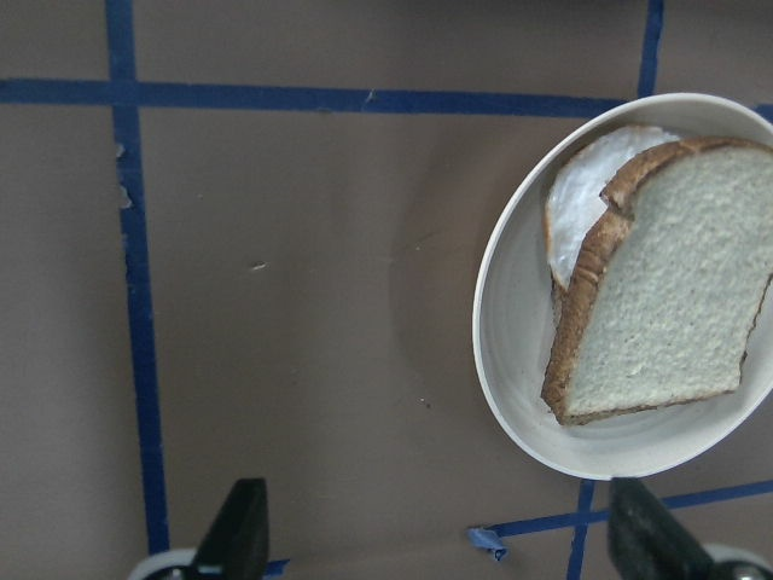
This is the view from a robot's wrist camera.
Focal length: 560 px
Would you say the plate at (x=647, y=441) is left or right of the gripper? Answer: right
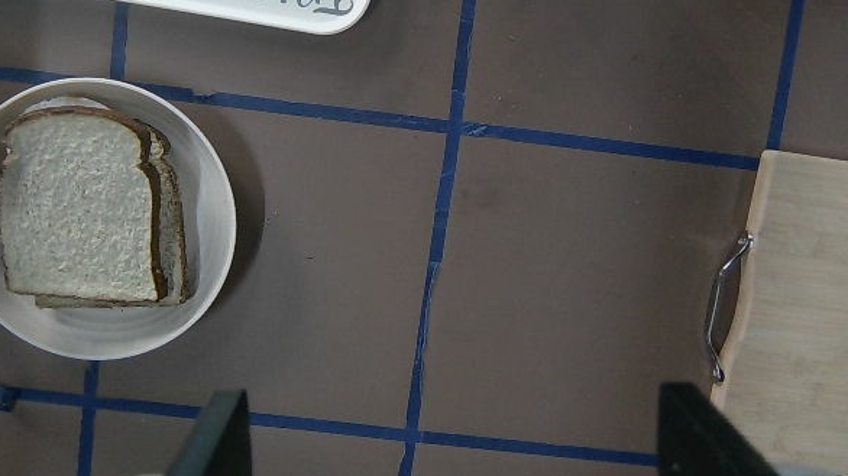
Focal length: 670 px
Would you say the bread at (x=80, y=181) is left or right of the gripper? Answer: left
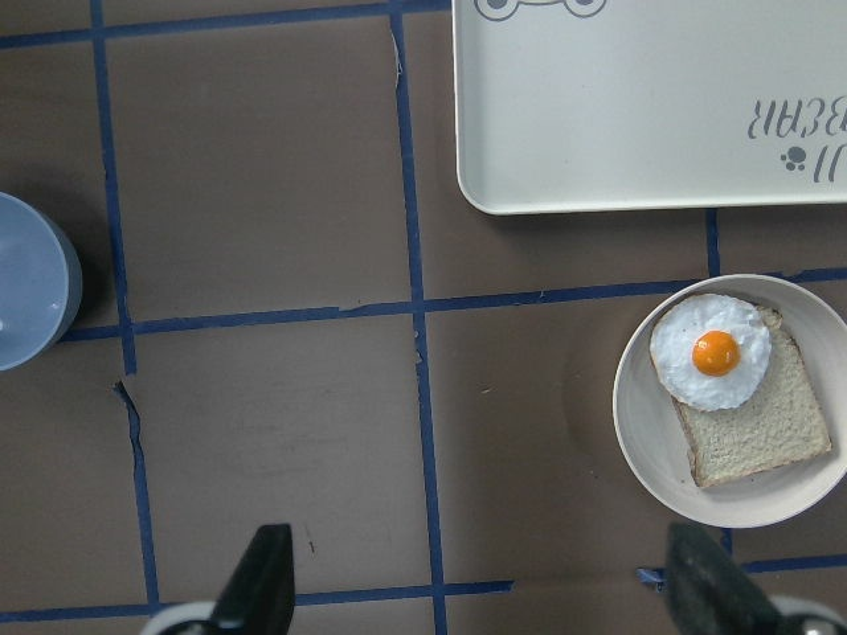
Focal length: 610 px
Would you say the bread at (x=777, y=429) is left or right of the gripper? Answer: right
